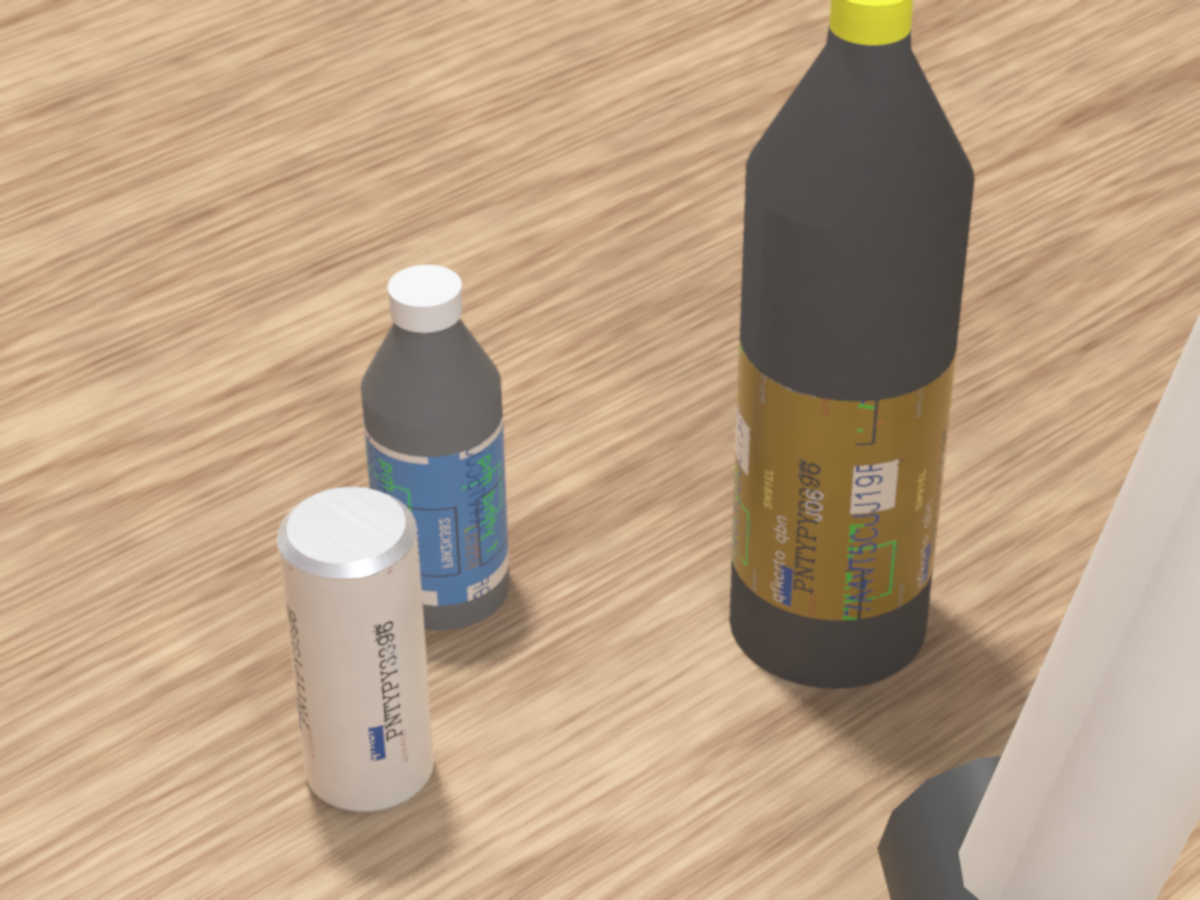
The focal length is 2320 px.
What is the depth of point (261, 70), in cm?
143.8
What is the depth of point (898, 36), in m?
0.845
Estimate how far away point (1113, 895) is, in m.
0.638
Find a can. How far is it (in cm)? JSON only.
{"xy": [357, 647], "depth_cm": 88.7}
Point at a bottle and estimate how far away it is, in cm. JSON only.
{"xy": [846, 358], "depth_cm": 89.5}
